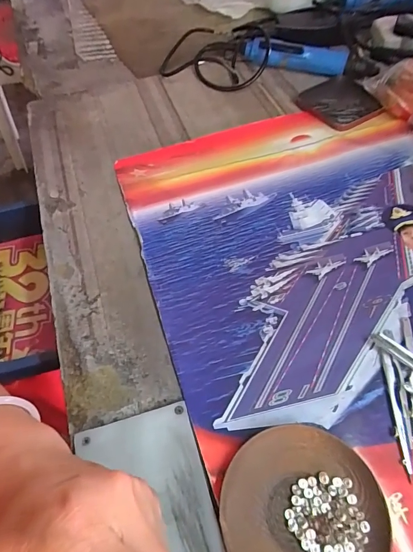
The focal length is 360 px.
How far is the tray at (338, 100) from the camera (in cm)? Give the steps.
Edges: (295, 100), (381, 111)
True size ≈ 12.6 cm
Apparent size = √((381 − 295)² + (111 − 100)²) = 87 px
Depth = focal length × true size ÷ apparent size = 360 × 12.6 ÷ 87 = 52.1 cm
